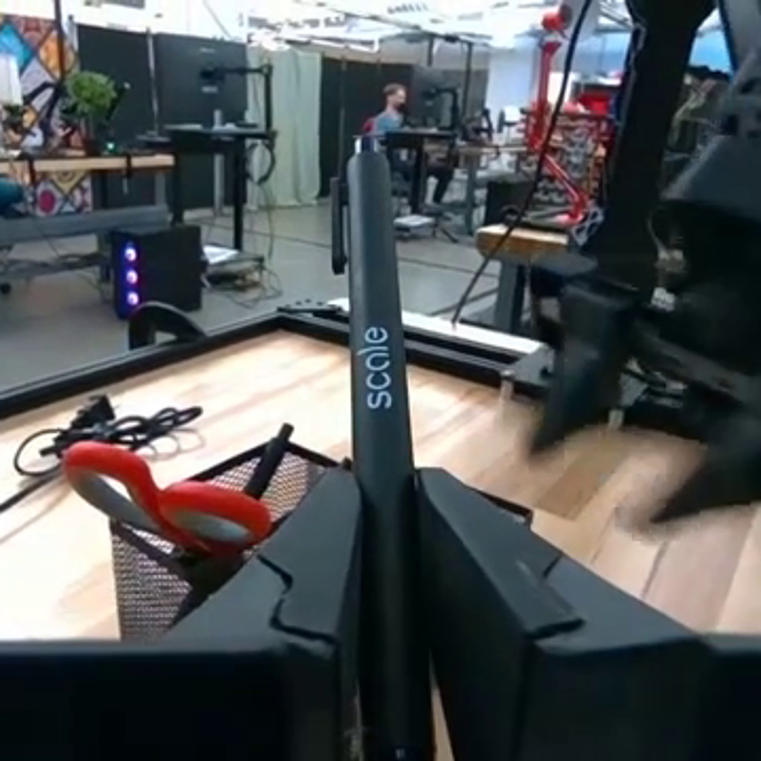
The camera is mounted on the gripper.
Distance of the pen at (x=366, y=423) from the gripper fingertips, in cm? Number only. 1.4
